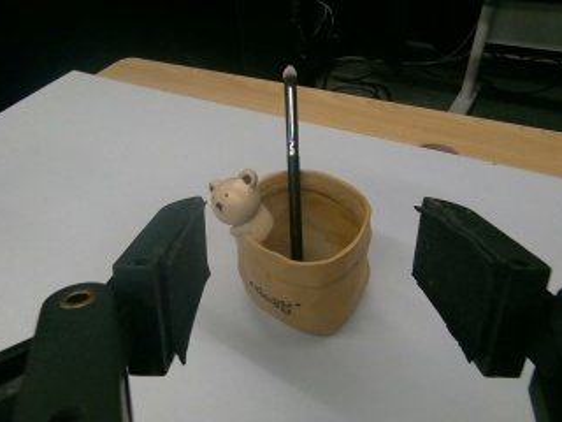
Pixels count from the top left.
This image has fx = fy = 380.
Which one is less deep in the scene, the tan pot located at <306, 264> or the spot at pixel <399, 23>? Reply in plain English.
The tan pot located at <306, 264> sits closer.

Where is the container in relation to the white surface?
The container is resting on the white surface.

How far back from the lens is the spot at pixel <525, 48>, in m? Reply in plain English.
Approximately 1.445 m.

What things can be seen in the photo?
tan pot with a bear figure, dark brush, white sheet, table, gripper jaws, cables

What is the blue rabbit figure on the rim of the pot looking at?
The figure on the rim is a pale bear, not a blue rabbit.

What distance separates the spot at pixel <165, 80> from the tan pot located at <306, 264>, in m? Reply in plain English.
Roughly 0.478 m in a straight line.

